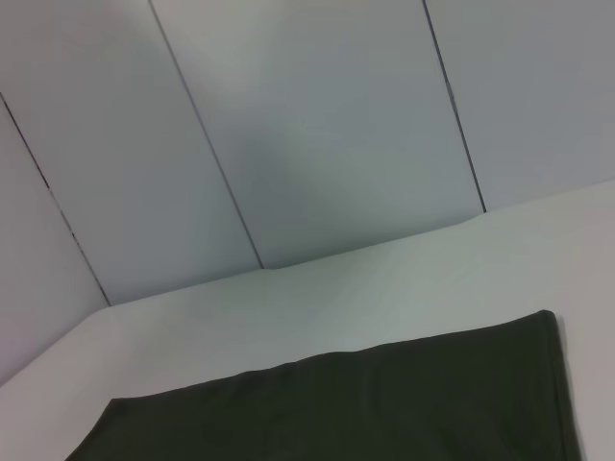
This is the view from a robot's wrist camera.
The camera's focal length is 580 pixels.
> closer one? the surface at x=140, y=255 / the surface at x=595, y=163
the surface at x=595, y=163
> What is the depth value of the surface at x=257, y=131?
95.1 cm
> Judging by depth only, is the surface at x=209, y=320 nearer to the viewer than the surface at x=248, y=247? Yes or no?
yes
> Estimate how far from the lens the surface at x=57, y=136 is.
105.8 cm
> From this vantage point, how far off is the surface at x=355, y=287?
80.0 cm
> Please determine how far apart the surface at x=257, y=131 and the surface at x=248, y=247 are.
21.0 cm
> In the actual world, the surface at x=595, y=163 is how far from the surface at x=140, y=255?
78.6 cm
